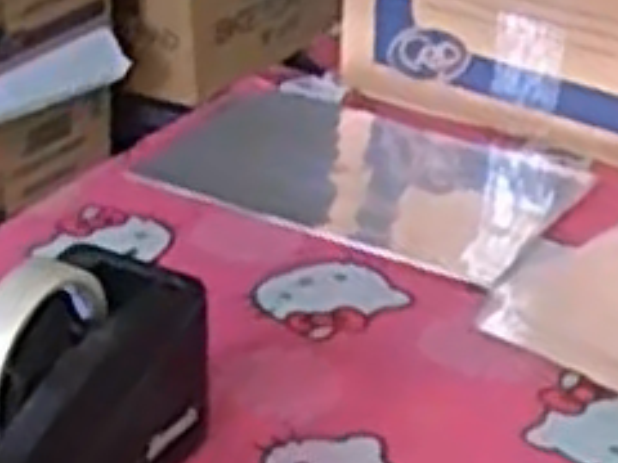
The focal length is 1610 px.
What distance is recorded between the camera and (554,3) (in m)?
1.079

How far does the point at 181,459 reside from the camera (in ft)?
2.538

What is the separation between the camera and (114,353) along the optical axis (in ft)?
2.300

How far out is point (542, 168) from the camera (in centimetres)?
110.3

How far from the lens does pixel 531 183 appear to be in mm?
1095

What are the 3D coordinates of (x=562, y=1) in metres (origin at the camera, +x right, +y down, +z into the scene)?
(0.169, -0.154, 1.074)

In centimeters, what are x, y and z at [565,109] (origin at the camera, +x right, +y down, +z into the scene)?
(17.5, -8.4, 110.1)

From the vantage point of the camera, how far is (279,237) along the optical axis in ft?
3.205

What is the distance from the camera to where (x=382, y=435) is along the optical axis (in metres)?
0.806

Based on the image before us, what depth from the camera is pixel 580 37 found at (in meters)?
1.079

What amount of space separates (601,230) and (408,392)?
223 millimetres

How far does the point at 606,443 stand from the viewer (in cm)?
80.8

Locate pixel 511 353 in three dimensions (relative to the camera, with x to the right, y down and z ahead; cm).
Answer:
(11.0, 6.6, 87.5)

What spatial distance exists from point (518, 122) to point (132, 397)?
501 mm
